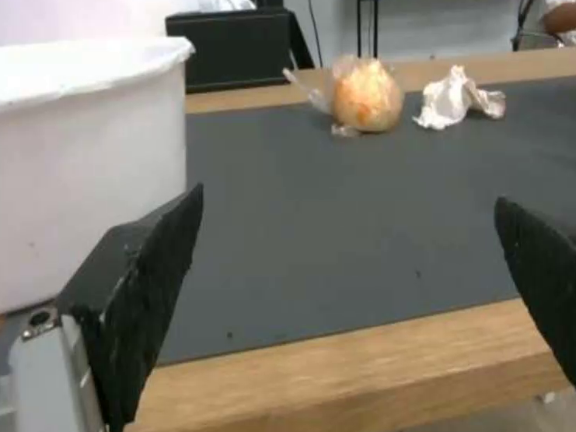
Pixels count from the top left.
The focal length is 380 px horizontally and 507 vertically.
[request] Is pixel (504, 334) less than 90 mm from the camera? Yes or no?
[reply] No.
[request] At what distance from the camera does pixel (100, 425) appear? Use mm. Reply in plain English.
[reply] About 82 mm from the camera.
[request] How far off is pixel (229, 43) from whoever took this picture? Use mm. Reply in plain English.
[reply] Roughly 636 mm.
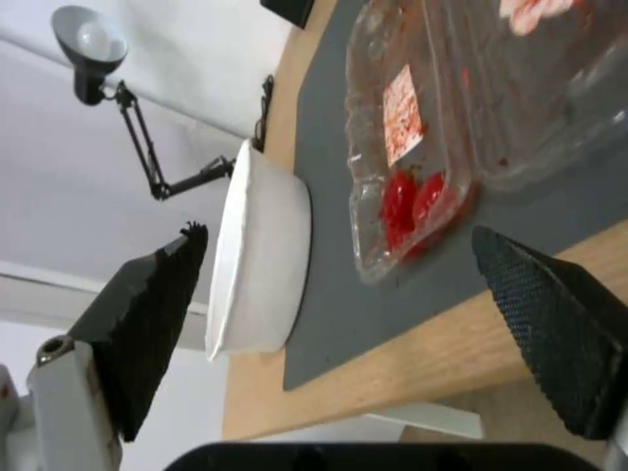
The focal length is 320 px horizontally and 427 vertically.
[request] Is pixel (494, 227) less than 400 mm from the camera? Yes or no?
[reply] Yes.
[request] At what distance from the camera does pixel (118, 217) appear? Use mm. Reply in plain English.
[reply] About 986 mm from the camera.
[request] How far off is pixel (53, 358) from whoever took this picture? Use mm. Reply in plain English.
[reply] Roughly 68 mm.
